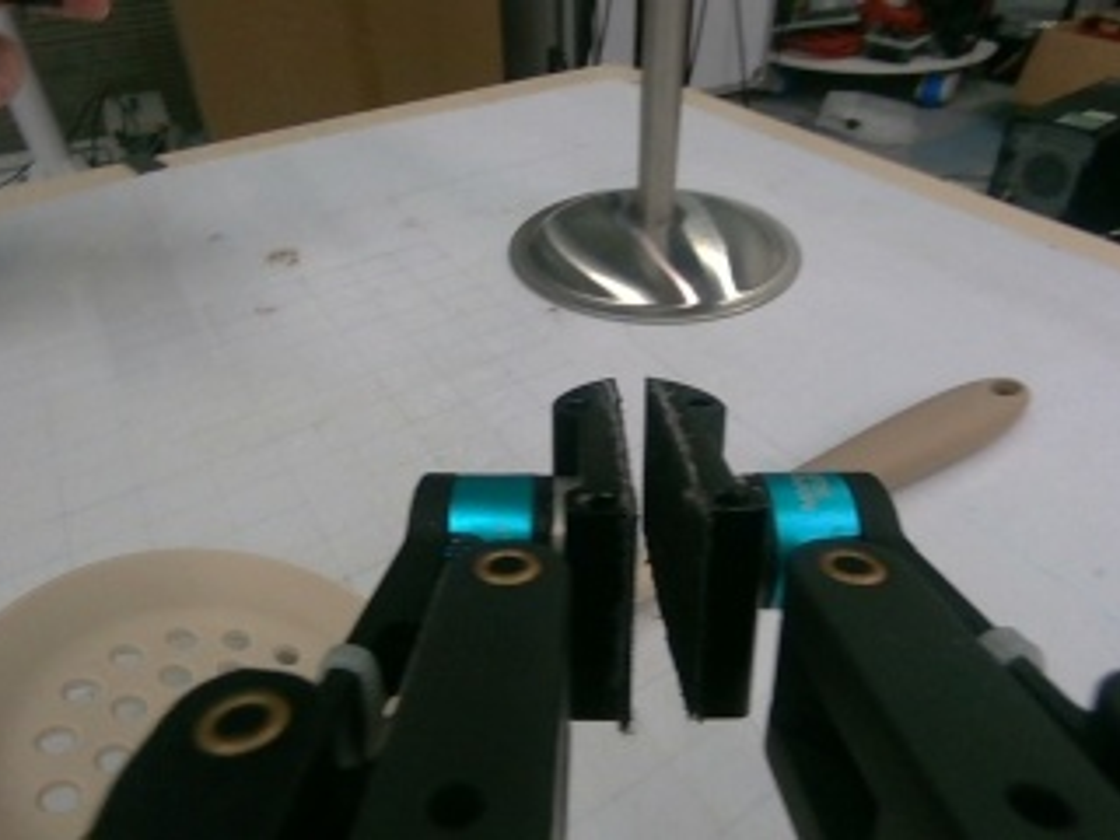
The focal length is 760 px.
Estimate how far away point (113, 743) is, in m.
0.155
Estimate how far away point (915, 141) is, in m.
2.419
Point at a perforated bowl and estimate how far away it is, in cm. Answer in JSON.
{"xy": [71, 673], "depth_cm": 16.2}
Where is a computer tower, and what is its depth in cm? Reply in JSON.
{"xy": [1086, 148], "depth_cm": 137.5}
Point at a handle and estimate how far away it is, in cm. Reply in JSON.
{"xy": [946, 428], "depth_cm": 25.3}
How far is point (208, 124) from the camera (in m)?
1.729
